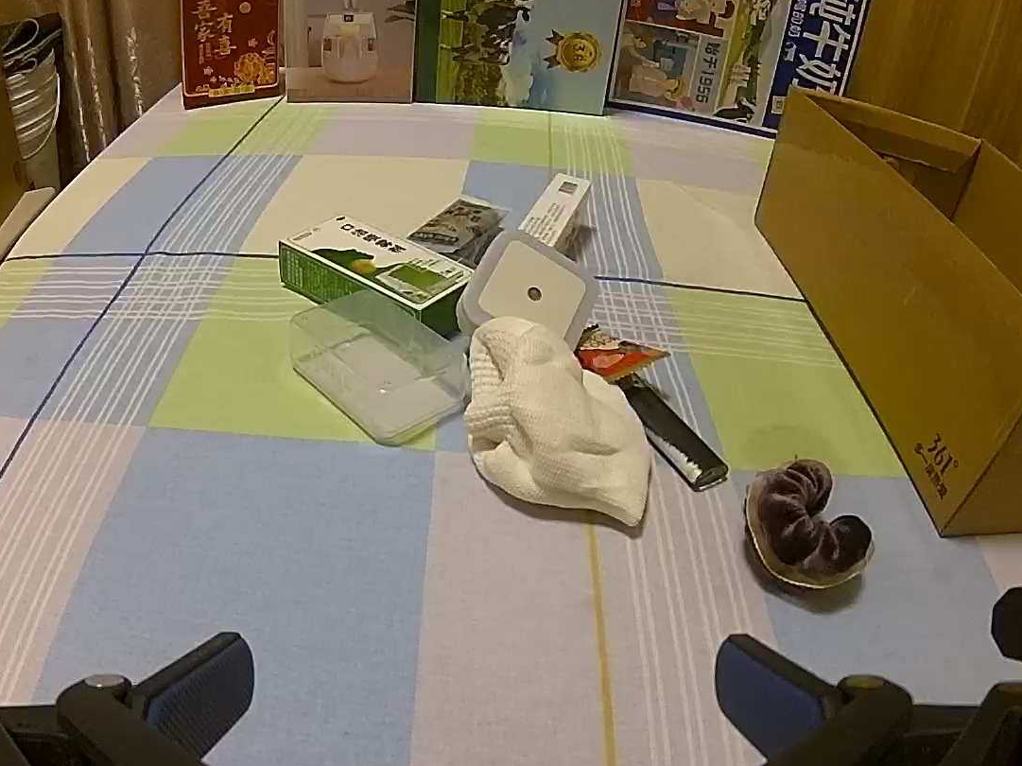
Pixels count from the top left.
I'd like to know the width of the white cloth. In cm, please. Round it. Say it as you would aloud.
eight centimetres
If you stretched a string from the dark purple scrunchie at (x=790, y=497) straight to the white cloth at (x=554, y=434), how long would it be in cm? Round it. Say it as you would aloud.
eleven centimetres
